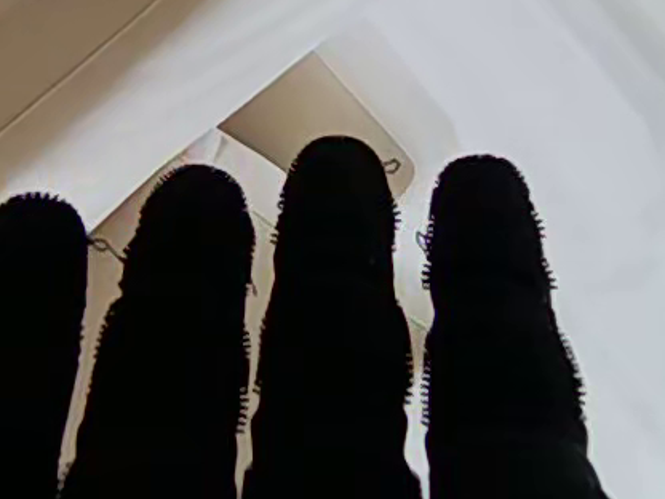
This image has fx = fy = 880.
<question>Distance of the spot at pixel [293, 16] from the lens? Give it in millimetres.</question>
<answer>617 millimetres</answer>
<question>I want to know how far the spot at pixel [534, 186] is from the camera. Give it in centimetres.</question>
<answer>68.5 centimetres</answer>
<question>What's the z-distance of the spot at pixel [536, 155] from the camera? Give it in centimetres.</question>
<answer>68.7 centimetres</answer>
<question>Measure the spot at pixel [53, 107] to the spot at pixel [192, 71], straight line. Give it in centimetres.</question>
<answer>9.6 centimetres</answer>
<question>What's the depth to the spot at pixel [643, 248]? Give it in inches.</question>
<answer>28.3 inches</answer>
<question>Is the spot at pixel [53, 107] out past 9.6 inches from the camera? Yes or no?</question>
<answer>yes</answer>
